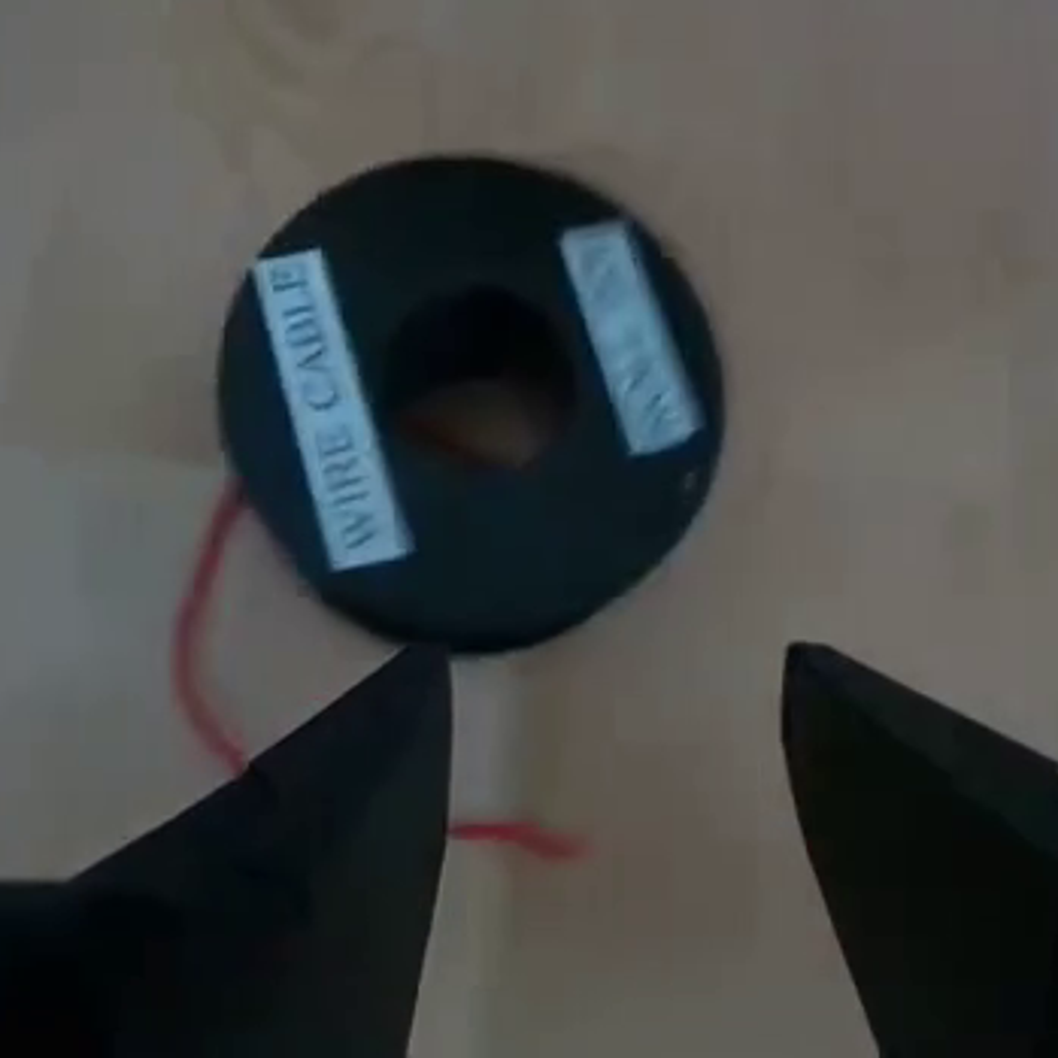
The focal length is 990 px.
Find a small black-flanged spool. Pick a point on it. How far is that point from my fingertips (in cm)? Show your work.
Where the fingertips would meet: pixel (620, 685), depth: about 10.9 cm
Small black-flanged spool: pixel (459, 271), depth: about 13.4 cm
Ahead = object depth - fingertip depth = 13.4 - 10.9 = 2.5 cm
Right of the fingertips: about -1.9 cm
Down from the fingertips: about -5.2 cm
Distance = sqrt(ahead^2 + right^2 + down^2) = sqrt(2.5^2 + (-1.9)^2 + (-5.2)^2) = 6.1 cm
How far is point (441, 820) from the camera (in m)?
0.096
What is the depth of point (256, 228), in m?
0.166
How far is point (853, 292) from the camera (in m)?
0.178
